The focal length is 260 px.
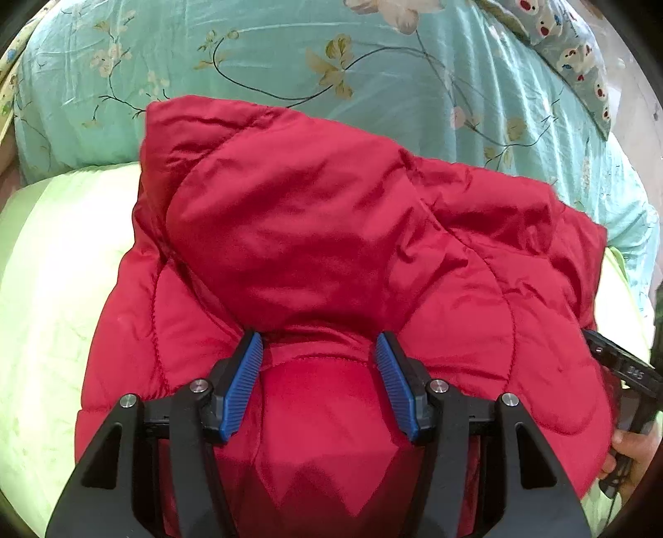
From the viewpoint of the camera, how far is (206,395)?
0.213 ft

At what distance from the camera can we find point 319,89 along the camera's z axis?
210 mm

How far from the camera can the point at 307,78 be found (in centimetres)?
20.0

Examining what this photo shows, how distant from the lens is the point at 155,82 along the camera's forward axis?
0.174 m

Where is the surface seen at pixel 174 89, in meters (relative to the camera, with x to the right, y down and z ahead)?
(-0.153, -0.193, 0.187)

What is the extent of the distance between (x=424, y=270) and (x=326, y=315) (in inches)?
1.98

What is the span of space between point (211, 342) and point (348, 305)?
0.213 feet

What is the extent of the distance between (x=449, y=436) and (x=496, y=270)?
0.104 meters

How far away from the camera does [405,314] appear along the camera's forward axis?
0.116 metres

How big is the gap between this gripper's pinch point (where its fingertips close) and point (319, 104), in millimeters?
227

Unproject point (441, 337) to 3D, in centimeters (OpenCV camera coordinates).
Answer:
(5.6, 3.1, 10.6)

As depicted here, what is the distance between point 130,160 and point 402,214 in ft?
1.107

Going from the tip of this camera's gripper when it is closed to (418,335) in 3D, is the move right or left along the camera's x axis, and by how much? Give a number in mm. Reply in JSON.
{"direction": "right", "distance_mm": 47}

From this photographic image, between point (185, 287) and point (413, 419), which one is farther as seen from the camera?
point (185, 287)

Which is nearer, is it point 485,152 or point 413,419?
point 413,419

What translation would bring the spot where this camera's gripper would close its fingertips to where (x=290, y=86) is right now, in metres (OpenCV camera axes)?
(-0.029, -0.219, 0.075)

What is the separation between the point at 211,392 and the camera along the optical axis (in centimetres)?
6.8

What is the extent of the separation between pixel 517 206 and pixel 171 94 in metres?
0.324

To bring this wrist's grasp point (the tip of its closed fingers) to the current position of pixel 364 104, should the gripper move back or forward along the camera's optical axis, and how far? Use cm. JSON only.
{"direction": "forward", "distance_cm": 9.5}

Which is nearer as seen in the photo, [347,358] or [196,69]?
[347,358]

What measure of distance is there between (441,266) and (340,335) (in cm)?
5.9

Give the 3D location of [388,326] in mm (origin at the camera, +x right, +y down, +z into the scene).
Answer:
(33, 26, 117)

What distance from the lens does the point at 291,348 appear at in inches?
4.41

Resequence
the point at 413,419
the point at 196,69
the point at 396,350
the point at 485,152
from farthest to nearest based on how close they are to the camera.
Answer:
the point at 485,152 > the point at 196,69 > the point at 396,350 > the point at 413,419

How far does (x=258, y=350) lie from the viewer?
104 millimetres

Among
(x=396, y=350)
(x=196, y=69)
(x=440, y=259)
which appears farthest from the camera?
(x=196, y=69)

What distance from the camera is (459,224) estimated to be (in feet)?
0.409
